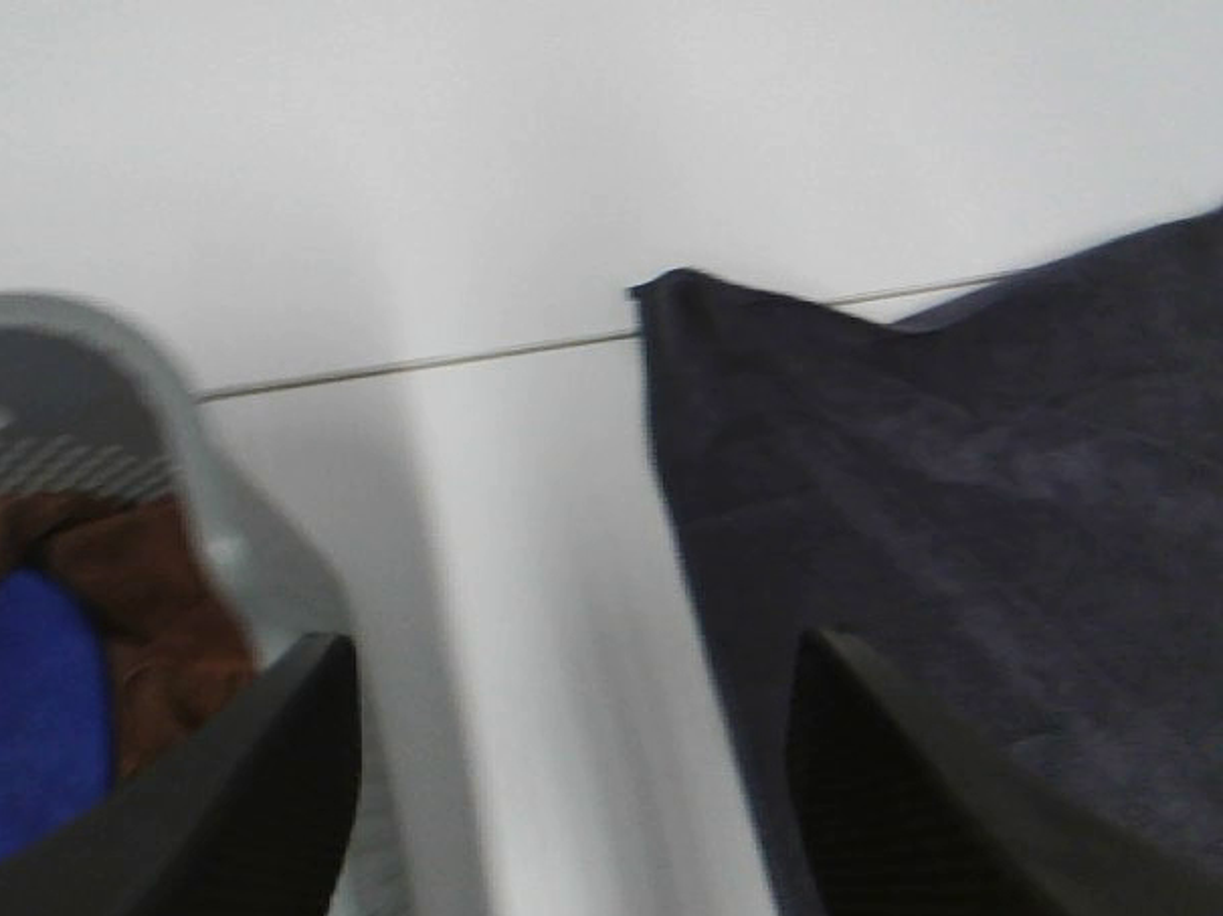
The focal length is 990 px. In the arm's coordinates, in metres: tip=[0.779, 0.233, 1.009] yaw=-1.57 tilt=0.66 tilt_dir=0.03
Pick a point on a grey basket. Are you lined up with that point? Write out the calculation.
Grey basket: pixel (174, 423)
Spot straight below the gripper: (567, 731)
Offset right in the picture ≈ -0.083 m
Offset up in the picture ≈ 0.059 m
Picture right, in the arm's axes = (cos(yaw), sin(yaw)) = (cos(-1.57), sin(-1.57)) = (0.001, -1.000)
Picture up, in the arm's axes = (-sin(yaw), cos(yaw)) = (1.000, 0.001)
Move = offset right × picture right + offset up × picture up = -0.083 × (0.001, -1.000) + 0.059 × (1.000, 0.001) = (0.059, 0.083) m
Target = tip + move = (0.779, 0.233) + (0.059, 0.083) = (0.838, 0.316) m
Distance to move = √(0.059² + 0.083²) = 0.102 m
Lined up (within 0.02 m)? 0.102 ≥ 0.02, so no
